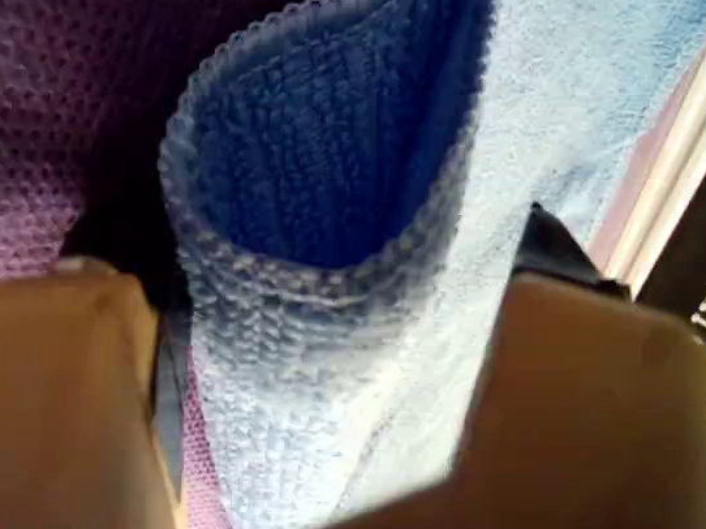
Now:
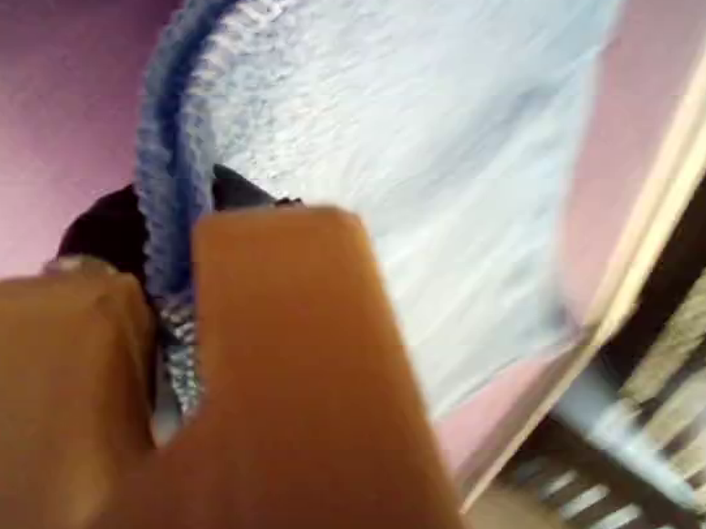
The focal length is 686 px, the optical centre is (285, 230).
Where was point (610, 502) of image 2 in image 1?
out of view
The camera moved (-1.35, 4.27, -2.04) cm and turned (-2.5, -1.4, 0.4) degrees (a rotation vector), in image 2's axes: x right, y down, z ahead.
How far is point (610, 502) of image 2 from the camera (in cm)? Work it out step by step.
Same point in image 1: out of view, so can't triangulate
Depth ≈ 93.8 cm
